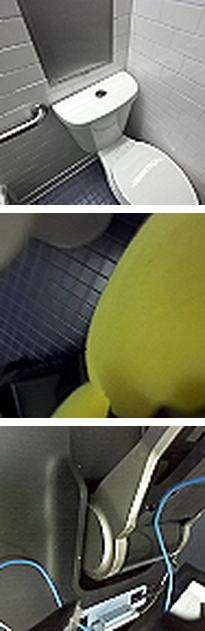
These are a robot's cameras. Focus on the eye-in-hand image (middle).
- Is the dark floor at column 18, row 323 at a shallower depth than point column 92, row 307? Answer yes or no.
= No.
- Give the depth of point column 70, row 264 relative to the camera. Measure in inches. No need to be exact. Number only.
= 24
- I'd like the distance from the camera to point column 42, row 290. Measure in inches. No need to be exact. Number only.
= 27
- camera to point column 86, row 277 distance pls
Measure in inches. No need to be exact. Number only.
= 24
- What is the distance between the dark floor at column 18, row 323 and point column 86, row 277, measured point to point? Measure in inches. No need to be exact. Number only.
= 14
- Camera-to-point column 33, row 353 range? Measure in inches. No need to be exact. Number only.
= 31
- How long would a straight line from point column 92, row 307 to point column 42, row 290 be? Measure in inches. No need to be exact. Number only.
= 8
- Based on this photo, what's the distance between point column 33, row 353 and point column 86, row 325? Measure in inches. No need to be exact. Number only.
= 11
